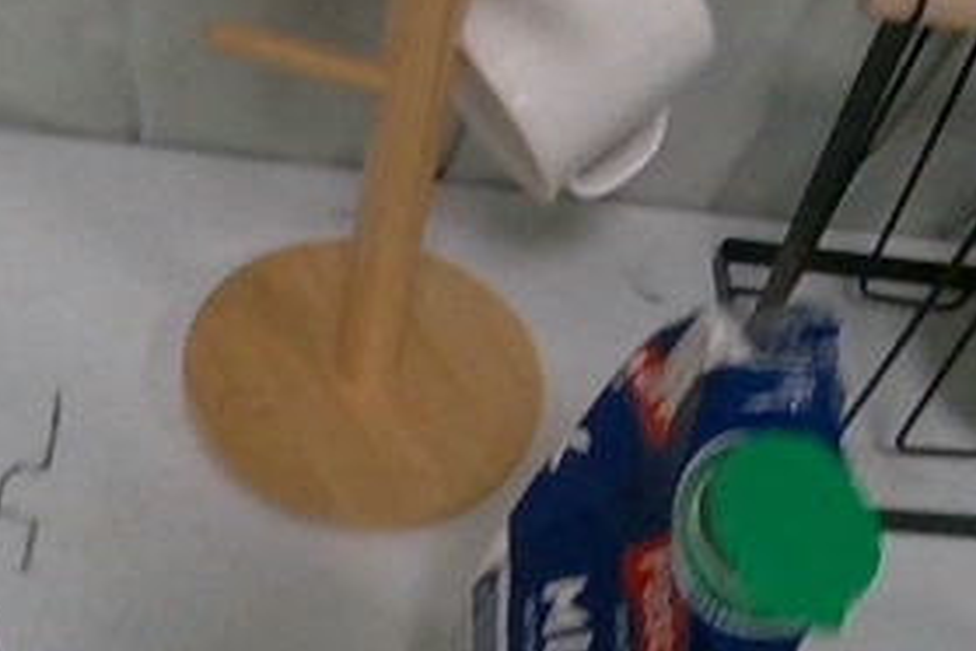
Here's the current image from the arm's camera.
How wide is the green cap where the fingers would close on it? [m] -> 0.029 m.
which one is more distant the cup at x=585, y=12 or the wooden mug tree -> The wooden mug tree.
